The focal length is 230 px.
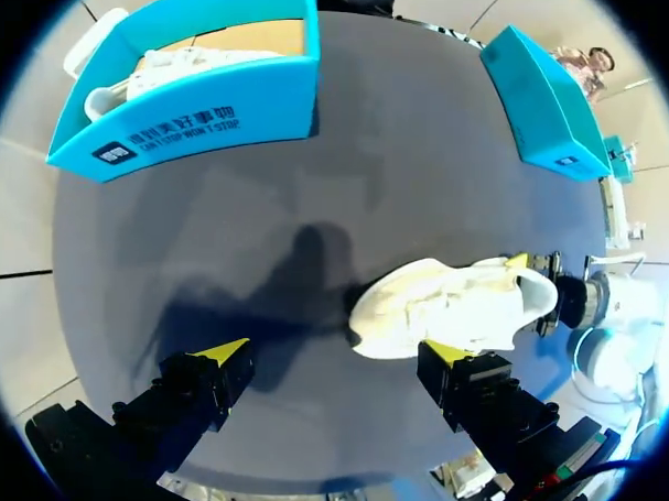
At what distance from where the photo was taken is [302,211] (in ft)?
0.906

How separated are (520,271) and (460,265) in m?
0.094

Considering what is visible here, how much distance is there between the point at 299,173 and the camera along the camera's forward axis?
0.275m

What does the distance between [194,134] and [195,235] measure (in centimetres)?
12.5

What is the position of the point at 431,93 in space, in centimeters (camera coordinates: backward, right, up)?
(-30.2, 16.1, 26.6)

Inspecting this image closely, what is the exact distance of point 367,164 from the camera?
0.286m

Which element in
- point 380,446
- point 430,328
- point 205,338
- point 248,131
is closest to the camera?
point 430,328

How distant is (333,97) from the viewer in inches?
11.06

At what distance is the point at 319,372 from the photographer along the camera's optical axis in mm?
278

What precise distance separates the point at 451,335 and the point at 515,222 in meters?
0.268

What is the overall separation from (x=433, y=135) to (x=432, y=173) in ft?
0.213

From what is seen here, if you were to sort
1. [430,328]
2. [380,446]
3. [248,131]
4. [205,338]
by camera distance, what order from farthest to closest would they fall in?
1. [380,446]
2. [205,338]
3. [248,131]
4. [430,328]

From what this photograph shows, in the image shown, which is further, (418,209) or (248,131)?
(418,209)

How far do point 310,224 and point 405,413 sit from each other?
0.325 meters

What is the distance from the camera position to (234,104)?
17.6 centimetres

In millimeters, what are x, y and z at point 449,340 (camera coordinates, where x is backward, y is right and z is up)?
(-209, 119, -94)

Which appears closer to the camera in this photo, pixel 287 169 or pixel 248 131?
pixel 248 131

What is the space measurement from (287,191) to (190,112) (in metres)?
0.150

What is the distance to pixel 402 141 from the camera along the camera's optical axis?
0.293m

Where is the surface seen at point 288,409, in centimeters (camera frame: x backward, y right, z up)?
(-27.3, -6.7, -22.6)

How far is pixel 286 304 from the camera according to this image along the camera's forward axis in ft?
0.898

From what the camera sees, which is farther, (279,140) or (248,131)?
(279,140)

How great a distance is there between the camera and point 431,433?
30.2 centimetres
